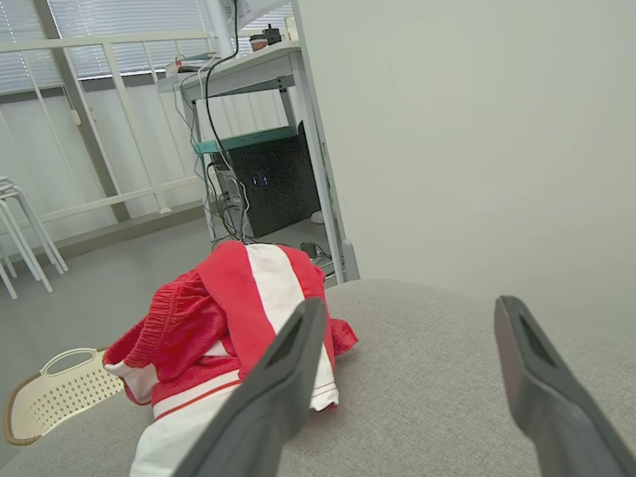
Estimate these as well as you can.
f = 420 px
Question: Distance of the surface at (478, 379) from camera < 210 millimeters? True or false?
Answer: false

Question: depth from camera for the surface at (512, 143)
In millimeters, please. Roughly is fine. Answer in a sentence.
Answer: It's roughly 665 millimeters from the lens.

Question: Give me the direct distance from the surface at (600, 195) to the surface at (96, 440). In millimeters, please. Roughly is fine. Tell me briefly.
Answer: About 680 millimeters, straight-line.

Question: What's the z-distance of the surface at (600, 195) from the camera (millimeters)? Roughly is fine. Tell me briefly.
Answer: 572 millimeters.

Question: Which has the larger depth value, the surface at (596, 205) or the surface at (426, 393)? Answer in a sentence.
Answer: The more distant is the surface at (596, 205).

